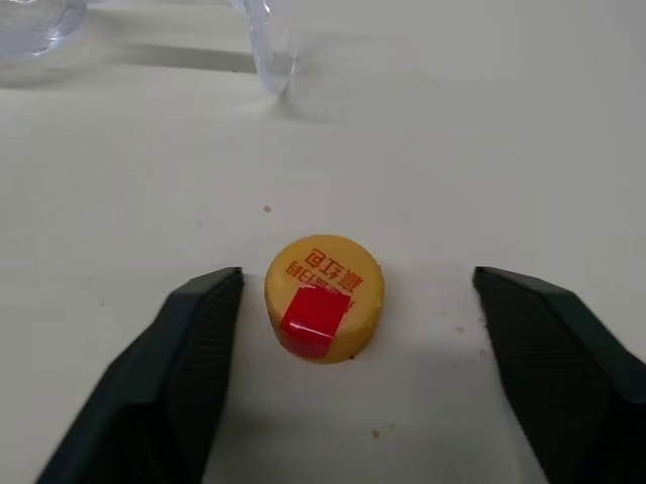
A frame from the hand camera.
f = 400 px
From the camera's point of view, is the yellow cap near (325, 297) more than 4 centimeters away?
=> yes
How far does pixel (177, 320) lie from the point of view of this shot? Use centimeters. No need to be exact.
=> around 7 centimeters
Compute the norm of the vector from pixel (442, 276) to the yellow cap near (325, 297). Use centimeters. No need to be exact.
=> around 4 centimeters
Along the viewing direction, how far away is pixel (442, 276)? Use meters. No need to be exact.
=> around 0.11 meters
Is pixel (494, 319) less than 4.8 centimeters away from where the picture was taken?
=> no
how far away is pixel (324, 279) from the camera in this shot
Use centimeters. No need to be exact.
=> around 9 centimeters
